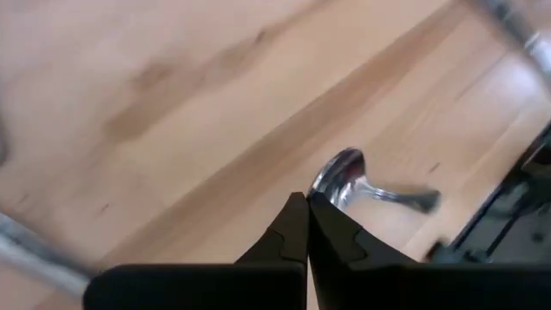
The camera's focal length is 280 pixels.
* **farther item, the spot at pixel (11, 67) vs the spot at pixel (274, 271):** The spot at pixel (11, 67).
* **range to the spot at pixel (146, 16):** 12.0cm.
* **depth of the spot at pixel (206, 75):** 13.4cm.
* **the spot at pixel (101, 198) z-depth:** 11.9cm.
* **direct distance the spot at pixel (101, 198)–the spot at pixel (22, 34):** 6.7cm.
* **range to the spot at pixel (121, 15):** 11.6cm.
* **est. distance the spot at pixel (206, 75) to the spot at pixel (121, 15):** 4.1cm.
